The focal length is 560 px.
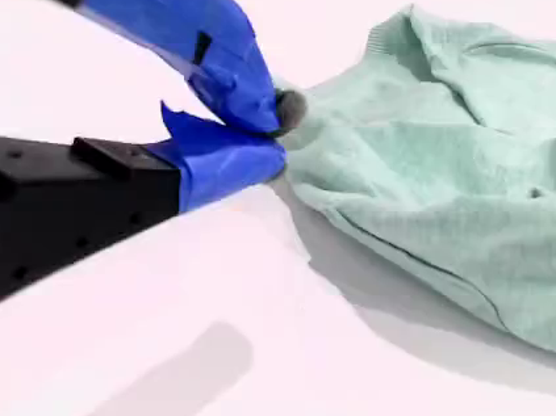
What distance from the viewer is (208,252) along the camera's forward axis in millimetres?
174

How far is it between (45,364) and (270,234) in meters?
0.07

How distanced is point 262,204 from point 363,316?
59 millimetres

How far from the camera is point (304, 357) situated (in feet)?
0.46

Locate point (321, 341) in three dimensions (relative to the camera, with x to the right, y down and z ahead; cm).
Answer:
(1.1, 3.6, 14.4)

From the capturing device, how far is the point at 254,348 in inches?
5.72

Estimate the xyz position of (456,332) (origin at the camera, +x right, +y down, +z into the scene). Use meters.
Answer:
(0.044, 0.034, 0.140)

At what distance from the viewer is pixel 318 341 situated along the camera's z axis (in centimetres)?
14.4

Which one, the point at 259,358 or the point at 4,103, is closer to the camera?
the point at 259,358

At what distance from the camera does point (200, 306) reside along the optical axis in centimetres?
15.8

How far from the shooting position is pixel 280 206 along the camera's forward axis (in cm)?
18.7

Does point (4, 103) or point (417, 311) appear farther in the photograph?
point (4, 103)

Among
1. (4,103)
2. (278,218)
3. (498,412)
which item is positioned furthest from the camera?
(4,103)

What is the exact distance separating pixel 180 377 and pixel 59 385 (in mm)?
28

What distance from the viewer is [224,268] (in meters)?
0.17

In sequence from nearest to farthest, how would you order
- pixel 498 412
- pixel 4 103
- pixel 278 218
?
pixel 498 412, pixel 278 218, pixel 4 103

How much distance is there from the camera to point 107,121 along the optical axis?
0.25 metres

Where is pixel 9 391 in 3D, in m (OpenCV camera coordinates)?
(-0.061, 0.046, 0.145)

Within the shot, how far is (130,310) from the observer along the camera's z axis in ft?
0.52

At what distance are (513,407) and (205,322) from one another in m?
0.08

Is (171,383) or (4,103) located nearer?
(171,383)

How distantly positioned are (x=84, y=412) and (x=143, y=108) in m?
0.15

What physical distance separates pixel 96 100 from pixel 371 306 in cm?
17.9
